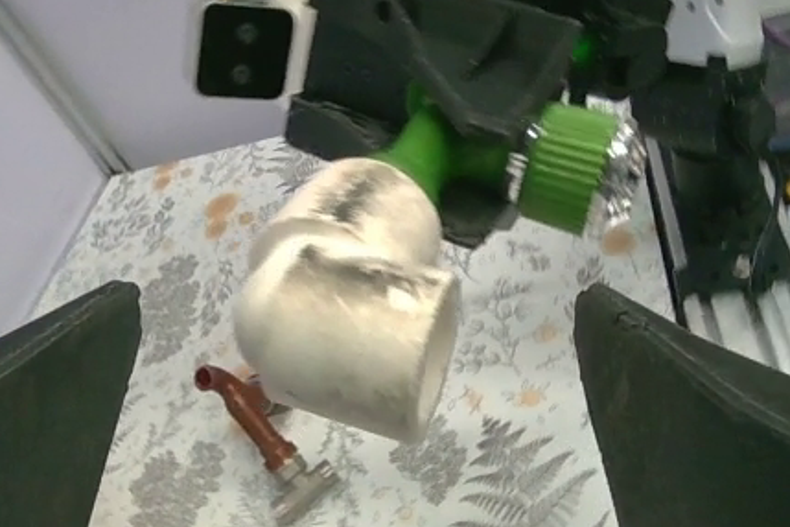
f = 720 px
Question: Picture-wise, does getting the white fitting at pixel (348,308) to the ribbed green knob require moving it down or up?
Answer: up

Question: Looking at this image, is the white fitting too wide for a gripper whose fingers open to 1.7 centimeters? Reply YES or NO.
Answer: YES

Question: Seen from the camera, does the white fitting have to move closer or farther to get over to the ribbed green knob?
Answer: farther

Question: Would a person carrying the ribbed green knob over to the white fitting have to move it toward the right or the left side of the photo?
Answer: left

